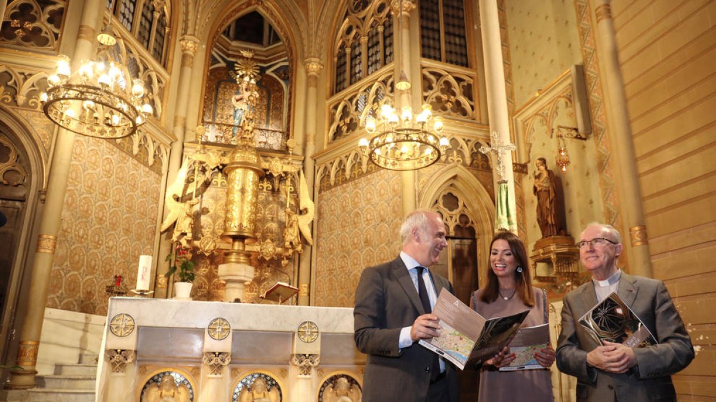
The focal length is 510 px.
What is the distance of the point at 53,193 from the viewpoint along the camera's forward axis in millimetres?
7285

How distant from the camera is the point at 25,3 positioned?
8180mm

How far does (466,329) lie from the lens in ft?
7.22

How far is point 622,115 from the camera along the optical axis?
6535 millimetres

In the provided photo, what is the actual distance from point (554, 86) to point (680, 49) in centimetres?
248

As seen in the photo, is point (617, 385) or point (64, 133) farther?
point (64, 133)

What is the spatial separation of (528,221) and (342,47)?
6026 millimetres

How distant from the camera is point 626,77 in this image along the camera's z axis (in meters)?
6.65

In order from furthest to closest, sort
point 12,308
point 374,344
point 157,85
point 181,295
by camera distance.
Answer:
point 157,85
point 12,308
point 181,295
point 374,344

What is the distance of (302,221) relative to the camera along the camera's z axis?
10.1 meters

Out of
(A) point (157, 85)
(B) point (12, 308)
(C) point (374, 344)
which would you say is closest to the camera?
(C) point (374, 344)

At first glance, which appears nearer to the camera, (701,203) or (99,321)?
(701,203)

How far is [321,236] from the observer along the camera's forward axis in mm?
10383

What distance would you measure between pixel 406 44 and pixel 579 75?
349 centimetres

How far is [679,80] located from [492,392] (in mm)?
4831

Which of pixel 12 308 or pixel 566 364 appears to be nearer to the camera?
pixel 566 364

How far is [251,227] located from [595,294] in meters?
7.17

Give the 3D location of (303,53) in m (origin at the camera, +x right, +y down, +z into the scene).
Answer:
(-1.29, -3.48, 12.09)

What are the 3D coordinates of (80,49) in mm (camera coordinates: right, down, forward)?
(-4254, -2326, 7879)

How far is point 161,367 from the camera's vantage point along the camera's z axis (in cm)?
431

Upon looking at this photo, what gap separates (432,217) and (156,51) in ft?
31.4

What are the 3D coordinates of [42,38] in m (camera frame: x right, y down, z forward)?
(-5.02, -2.59, 8.16)

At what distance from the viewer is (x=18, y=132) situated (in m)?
7.58
